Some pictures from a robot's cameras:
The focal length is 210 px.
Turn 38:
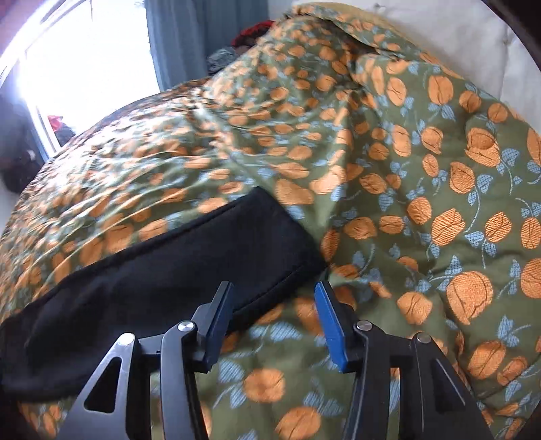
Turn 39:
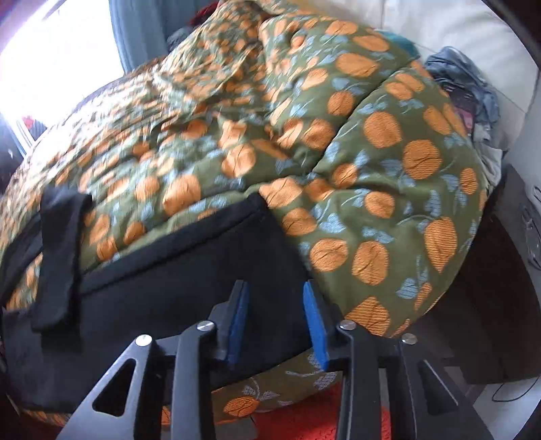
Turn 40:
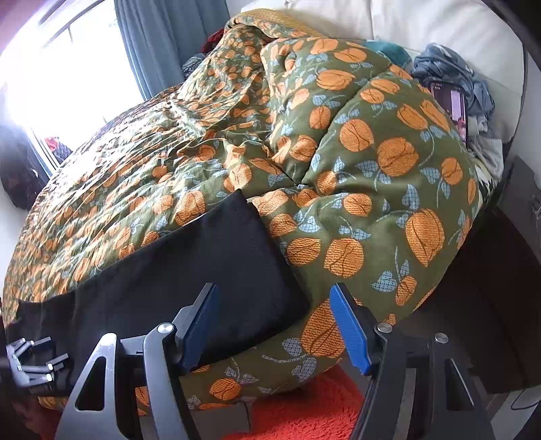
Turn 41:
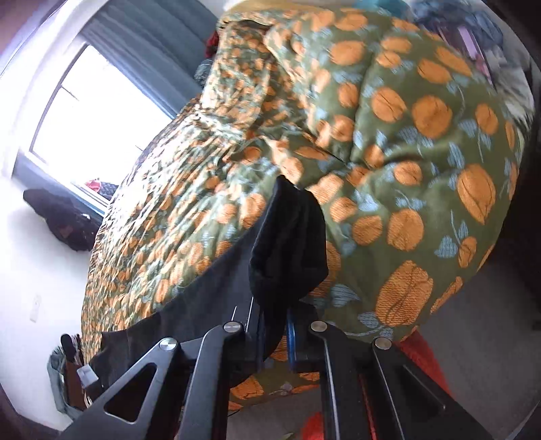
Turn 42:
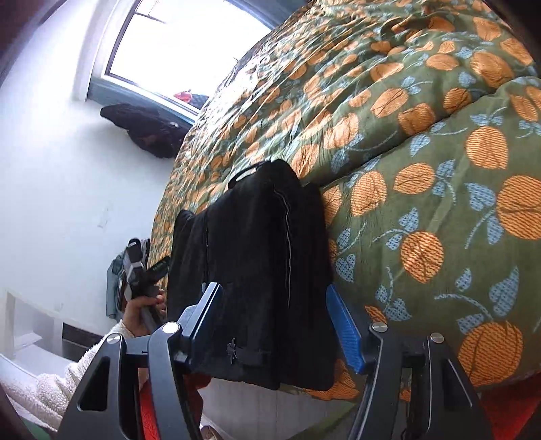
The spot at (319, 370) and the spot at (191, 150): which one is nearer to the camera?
The spot at (319, 370)
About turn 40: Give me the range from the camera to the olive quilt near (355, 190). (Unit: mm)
196mm
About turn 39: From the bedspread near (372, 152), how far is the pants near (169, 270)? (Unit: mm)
207mm
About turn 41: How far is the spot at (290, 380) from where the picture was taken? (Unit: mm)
171mm
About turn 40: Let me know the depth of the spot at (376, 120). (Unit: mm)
176mm
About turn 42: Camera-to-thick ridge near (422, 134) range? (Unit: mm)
118mm
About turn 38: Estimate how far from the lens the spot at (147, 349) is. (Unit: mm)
61mm
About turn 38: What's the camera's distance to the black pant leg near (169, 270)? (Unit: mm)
197mm
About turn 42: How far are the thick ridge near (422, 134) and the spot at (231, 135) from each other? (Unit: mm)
464mm
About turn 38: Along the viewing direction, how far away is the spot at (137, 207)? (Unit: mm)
270mm
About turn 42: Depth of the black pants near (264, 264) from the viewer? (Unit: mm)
144mm
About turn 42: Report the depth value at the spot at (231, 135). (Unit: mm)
486mm
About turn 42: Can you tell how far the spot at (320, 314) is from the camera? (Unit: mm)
136mm
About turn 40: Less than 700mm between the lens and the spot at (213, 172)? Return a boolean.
True
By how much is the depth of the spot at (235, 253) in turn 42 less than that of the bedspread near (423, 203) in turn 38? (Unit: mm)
40mm
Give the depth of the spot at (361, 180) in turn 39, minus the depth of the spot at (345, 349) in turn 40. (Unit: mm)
35mm
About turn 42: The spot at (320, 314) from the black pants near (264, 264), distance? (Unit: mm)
54mm
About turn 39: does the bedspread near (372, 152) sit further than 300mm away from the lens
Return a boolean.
False
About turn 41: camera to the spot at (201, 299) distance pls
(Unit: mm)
239mm
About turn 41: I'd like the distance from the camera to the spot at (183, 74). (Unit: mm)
1572mm
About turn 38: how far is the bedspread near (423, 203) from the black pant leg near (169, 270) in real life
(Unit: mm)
303mm
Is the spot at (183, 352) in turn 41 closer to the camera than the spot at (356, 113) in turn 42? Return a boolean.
True
